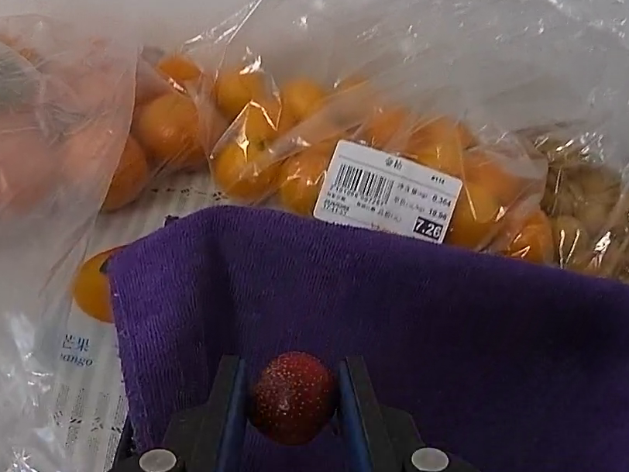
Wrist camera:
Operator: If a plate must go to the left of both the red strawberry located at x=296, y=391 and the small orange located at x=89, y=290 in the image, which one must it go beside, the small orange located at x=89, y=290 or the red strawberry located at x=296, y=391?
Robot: the small orange
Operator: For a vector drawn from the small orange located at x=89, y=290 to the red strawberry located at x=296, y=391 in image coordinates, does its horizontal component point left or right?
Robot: right
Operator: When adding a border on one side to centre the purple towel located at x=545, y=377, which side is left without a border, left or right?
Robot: left
